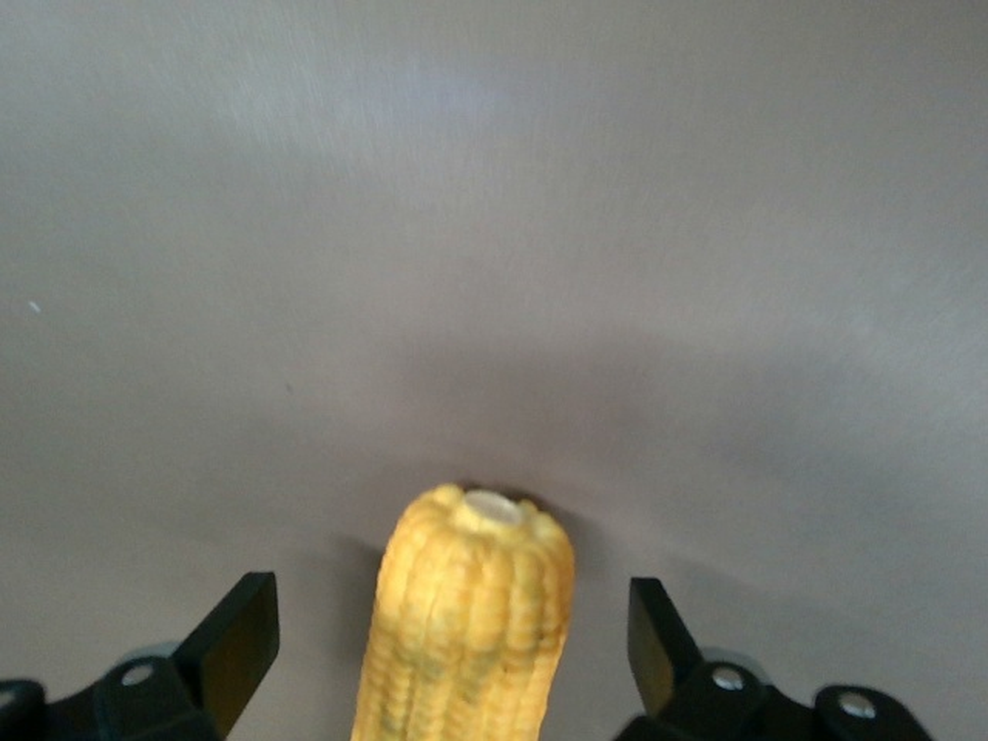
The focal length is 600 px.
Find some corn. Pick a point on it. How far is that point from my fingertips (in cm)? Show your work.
Where the fingertips would meet: at (458, 590), depth ≈ 16.4 cm
Corn: at (474, 579), depth ≈ 13.9 cm
Forward = object depth − fingertip depth = 13.9 − 16.4 = -2.5 cm
Right of the fingertips ≈ 0.5 cm
Down from the fingertips ≈ -1.2 cm
Total distance = √(forward² + right² + down²) = √((-2.5)² + 0.5² + (-1.2)²) = 2.8 cm
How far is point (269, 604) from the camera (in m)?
0.144
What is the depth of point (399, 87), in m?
0.152
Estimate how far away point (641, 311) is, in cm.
15.7
